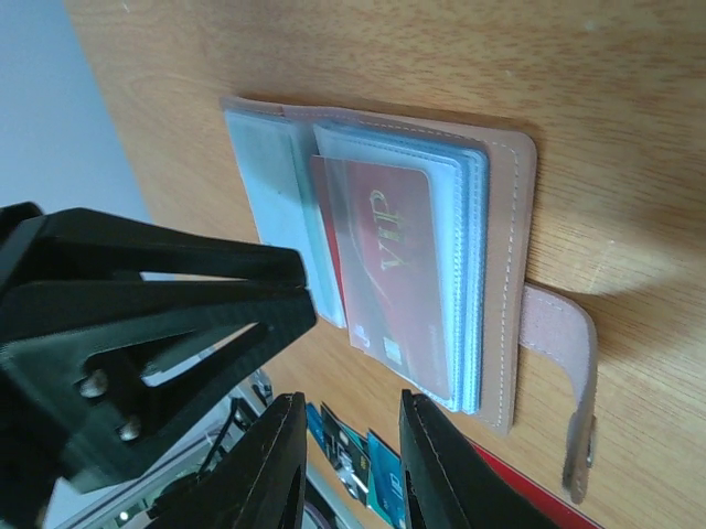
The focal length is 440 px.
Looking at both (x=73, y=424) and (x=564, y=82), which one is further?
(x=73, y=424)

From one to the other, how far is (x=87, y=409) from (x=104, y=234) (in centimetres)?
5.2

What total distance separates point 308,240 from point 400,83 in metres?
0.081

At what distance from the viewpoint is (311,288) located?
0.202 meters

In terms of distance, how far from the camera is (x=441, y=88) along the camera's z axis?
110 mm

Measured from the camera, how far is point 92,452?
0.398 ft

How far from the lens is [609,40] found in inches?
3.03

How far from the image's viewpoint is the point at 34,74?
459mm

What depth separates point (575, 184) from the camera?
94 mm

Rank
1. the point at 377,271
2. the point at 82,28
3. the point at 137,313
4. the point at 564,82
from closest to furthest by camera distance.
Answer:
the point at 564,82 < the point at 137,313 < the point at 377,271 < the point at 82,28

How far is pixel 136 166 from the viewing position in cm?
46.5

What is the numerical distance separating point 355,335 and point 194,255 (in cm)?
7.7

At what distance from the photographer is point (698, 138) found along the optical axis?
0.240 feet

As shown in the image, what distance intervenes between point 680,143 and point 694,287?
0.093 feet

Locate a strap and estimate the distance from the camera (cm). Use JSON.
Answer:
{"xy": [557, 332], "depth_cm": 11.2}

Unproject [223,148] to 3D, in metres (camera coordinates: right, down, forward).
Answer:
(-0.071, -0.064, 0.244)

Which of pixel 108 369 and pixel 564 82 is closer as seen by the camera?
pixel 564 82

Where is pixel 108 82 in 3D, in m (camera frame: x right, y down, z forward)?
(-0.222, -0.165, 0.395)
